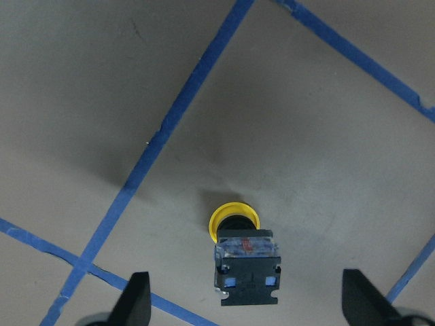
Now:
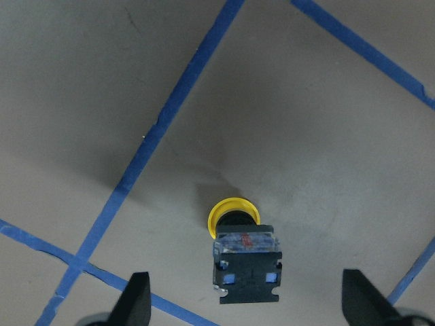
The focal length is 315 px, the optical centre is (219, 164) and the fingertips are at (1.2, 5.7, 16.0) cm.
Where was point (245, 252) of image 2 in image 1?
[246, 256]
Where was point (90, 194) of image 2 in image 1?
[94, 196]
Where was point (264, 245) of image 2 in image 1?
[264, 250]
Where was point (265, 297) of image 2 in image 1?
[264, 299]
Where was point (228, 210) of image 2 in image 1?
[229, 215]
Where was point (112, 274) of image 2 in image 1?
[116, 276]
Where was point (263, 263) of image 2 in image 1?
[263, 267]
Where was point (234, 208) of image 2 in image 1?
[235, 213]
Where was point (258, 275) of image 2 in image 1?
[258, 278]
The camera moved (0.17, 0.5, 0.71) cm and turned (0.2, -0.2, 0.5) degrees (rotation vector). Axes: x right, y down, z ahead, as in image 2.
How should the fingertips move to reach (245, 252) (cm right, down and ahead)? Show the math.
In image 1: (246, 256)
Lens distortion: small
With the camera's turn undone = (246, 256) rotated by (-0.2, 0.2, -0.5) degrees = (248, 257)
Parallax in y = 257 - 252 = 5 px, too small to triangulate
Depth ≈ 16.6 cm
Right of the camera = (x - centre x) × depth / focal length = (245 - 219) × 16.6 / 315 = 1.4 cm
Down from the camera = (y - centre y) × depth / focal length = (252 - 164) × 16.6 / 315 = 4.6 cm
Offset = (right, down, depth) - fingertips = (1.4, 4.6, 16.6) - (1.2, 5.7, 16.0) = (0.2, -1.1, 0.6) cm
Between the fingers? maybe
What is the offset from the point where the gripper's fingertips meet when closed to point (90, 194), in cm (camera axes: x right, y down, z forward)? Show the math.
In image 1: (94, 196)
Lens distortion: small
With the camera's turn undone = (94, 196) rotated by (-0.2, 0.2, -0.5) degrees = (96, 198)
Parallax in x = 96 - 90 = 6 px, too small to triangulate
Depth ≈ 22.7 cm
Right of the camera = (x - centre x) × depth / focal length = (90 - 219) × 22.7 / 315 = -9.3 cm
Down from the camera = (y - centre y) × depth / focal length = (194 - 164) × 22.7 / 315 = 2.2 cm
Offset = (right, down, depth) - fingertips = (-9.3, 2.2, 22.7) - (1.2, 5.7, 16.0) = (-10.5, -3.5, 6.7) cm
Between the fingers? no
